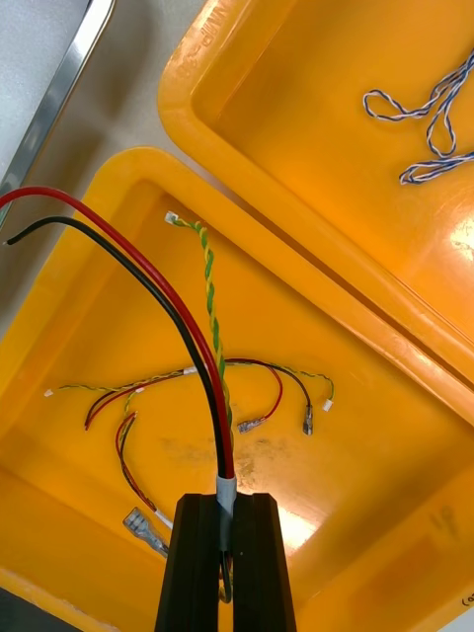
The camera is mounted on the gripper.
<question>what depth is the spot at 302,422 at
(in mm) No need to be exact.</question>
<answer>290</answer>
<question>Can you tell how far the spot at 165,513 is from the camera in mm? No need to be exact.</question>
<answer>323</answer>
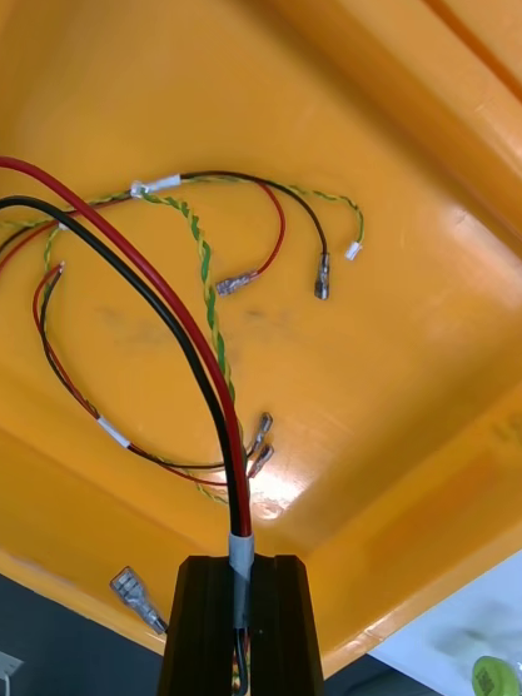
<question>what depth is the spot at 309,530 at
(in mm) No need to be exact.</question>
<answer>324</answer>
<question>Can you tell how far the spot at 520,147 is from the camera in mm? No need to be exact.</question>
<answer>156</answer>
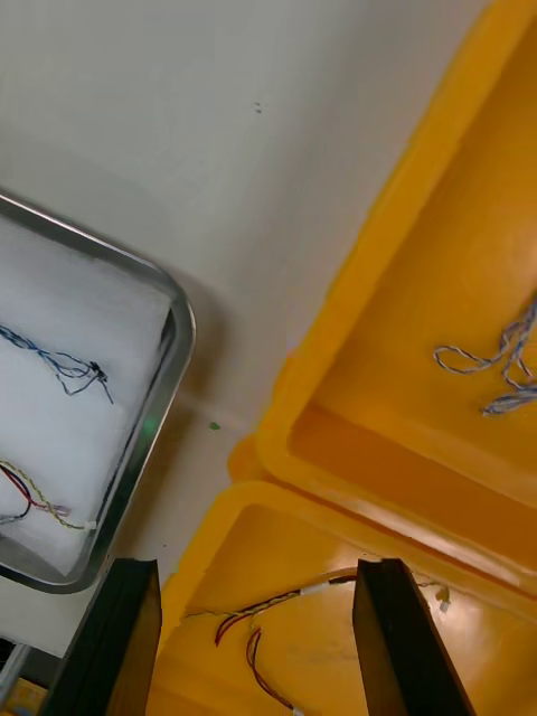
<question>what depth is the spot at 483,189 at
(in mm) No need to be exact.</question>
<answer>231</answer>
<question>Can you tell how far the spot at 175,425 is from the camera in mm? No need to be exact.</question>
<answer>298</answer>
